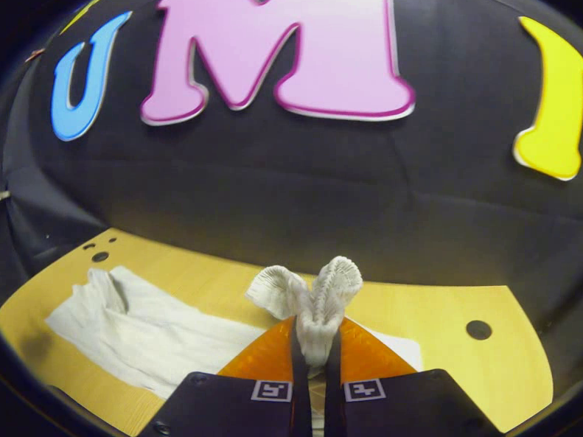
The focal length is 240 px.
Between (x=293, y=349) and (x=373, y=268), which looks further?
(x=373, y=268)

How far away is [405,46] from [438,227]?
0.36 meters

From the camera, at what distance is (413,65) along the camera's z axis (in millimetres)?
231

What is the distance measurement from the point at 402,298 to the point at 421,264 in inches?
3.48

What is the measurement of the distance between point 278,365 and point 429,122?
373mm

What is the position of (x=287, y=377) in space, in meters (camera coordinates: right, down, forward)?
(-0.004, 0.068, 0.070)

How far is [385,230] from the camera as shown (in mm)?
397

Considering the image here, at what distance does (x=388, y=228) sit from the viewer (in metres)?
0.40

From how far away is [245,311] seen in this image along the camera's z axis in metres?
0.37

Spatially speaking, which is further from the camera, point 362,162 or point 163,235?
point 163,235

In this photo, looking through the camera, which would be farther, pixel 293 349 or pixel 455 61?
pixel 455 61

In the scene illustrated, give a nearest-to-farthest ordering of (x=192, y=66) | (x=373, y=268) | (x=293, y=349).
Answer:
(x=293, y=349), (x=192, y=66), (x=373, y=268)

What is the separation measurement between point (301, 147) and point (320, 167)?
0.05 m

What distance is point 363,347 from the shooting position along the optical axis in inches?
3.52

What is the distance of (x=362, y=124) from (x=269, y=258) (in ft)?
1.12

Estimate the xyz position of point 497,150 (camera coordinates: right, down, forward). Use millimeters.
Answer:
(347, -131, 268)

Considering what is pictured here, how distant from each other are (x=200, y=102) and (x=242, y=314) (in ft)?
1.35

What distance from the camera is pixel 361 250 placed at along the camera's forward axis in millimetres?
431

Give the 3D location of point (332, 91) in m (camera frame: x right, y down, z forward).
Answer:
(0.054, -0.205, 0.285)

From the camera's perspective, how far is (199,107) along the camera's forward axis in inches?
13.35

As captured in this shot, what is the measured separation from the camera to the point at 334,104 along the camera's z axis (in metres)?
0.30

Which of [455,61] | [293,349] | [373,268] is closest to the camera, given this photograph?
[293,349]

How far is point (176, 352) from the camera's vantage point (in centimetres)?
21.8
